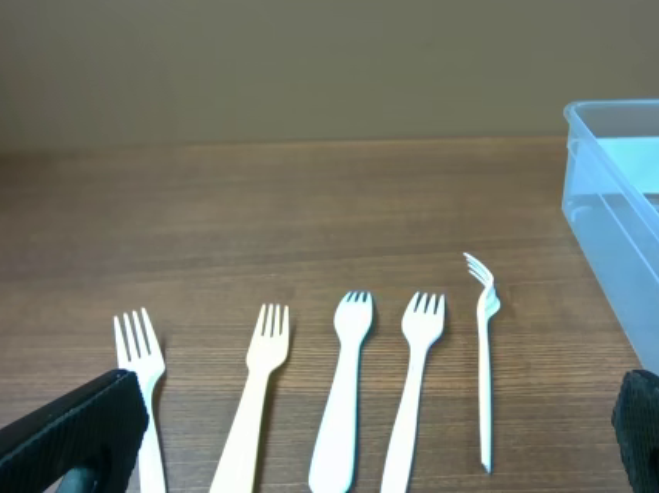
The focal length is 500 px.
A stop to keep the white fork at pixel (147,362) from being dragged toward the gripper should go on which side of the white fork at pixel (147,362), left or right, in the camera's view?
right
If the gripper needs to retreat from the white fork at pixel (147,362), does it go right or left from the camera's viewpoint?
right
